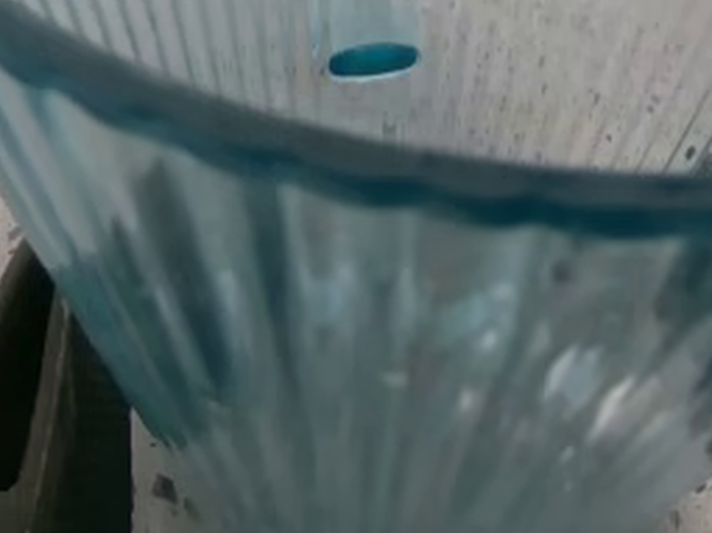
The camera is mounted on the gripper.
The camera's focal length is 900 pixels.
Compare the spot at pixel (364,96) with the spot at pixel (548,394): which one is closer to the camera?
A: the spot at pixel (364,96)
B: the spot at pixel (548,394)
B
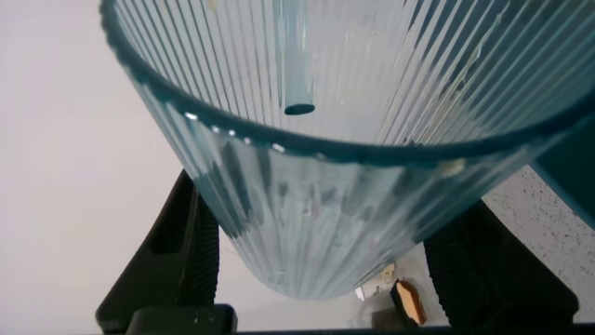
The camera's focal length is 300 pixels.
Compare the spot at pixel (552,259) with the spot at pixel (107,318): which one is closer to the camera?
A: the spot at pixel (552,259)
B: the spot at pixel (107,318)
B
